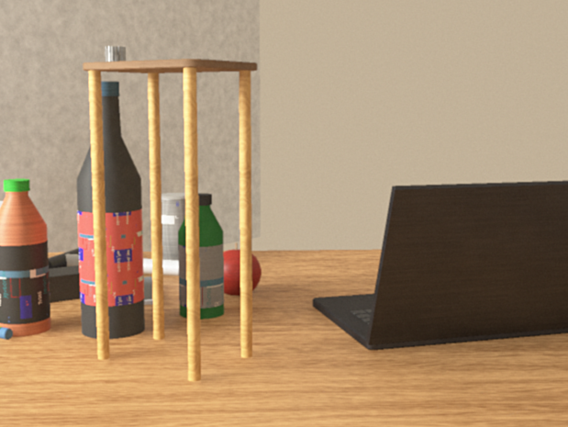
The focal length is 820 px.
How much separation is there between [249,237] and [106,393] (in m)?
0.218

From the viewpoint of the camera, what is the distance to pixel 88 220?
3.118ft

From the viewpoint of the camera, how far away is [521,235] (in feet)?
2.947

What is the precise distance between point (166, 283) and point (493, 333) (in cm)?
52.5

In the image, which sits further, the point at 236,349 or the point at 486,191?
the point at 236,349

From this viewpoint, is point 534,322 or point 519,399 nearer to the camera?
point 519,399

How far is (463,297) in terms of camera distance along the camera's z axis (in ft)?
3.013

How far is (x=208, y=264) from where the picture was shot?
1045 mm

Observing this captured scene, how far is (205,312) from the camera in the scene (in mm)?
1052

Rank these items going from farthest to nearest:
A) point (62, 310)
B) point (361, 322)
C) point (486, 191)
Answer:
point (62, 310)
point (361, 322)
point (486, 191)

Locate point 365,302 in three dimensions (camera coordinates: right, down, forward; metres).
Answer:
(0.109, 0.119, 1.091)

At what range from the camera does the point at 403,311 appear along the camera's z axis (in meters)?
0.905

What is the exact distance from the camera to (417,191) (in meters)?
0.836

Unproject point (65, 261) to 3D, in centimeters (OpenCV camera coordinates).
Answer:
(-36.0, 7.9, 134.9)

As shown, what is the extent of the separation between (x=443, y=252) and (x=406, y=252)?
4.4 centimetres

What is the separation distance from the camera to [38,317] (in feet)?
3.228

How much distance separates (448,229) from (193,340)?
292 millimetres
